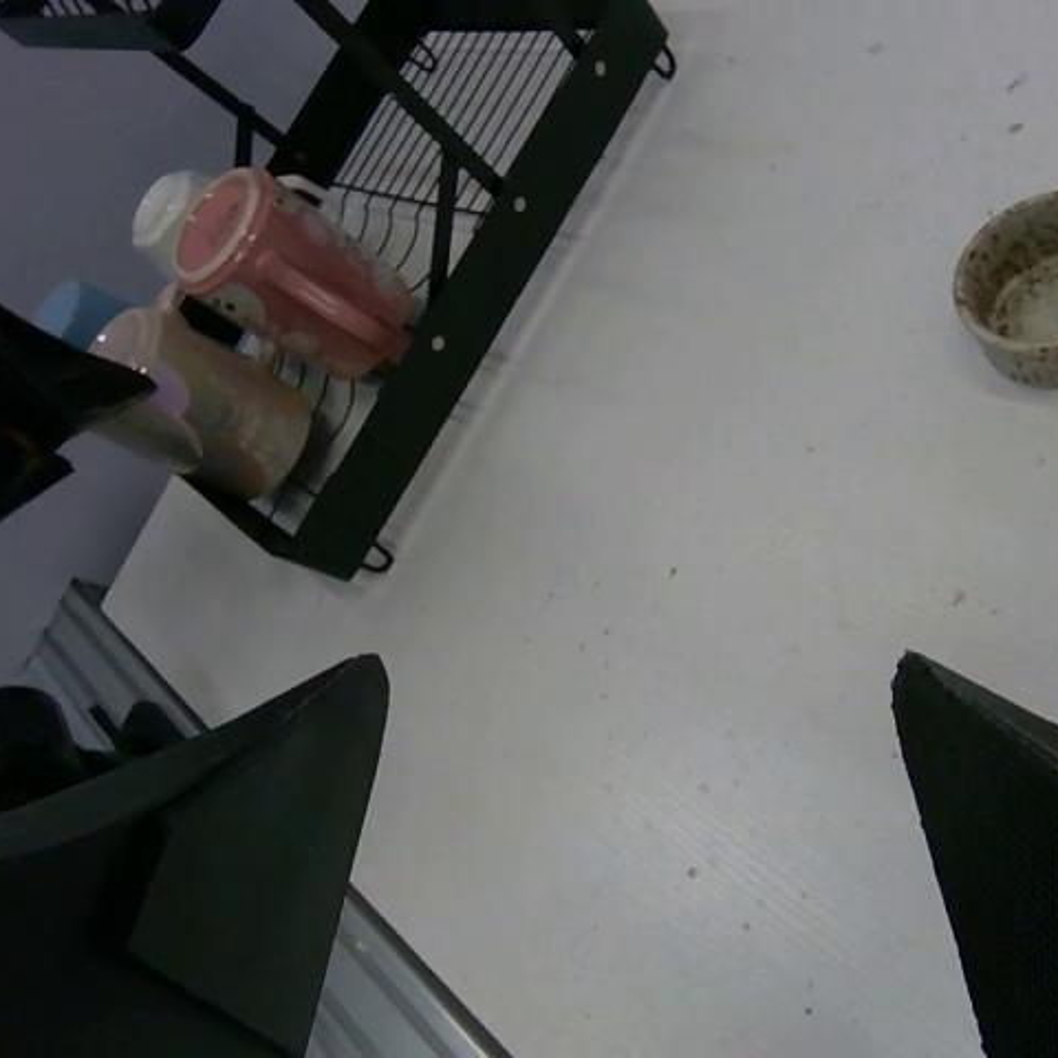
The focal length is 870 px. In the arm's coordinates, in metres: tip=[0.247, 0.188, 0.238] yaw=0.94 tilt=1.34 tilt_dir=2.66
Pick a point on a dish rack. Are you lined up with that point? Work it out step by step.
Dish rack: at (516, 276)
Going straight down, the gripper lands at: (957, 797)
Gap right in the picture ≈ -0.203 m
Gap up in the picture ≈ 0.310 m
Picture right, in the arm's axes = (cos(yaw), sin(yaw)) = (cos(0.94), sin(0.94)) = (0.590, 0.808)
Picture up, in the arm's axes = (-sin(yaw), cos(yaw)) = (-0.808, 0.590)
Move = gap right × picture right + gap up × picture up = -0.203 × (0.590, 0.808) + 0.310 × (-0.808, 0.590) = (-0.370, 0.019) m
Goal = tip + move = (0.247, 0.188) + (-0.370, 0.019) = (-0.123, 0.207) m
Length of the move = √((-0.370)² + 0.019²) = 0.370 m
Lined up (within 0.02 m)? 0.370 ≥ 0.02, so no
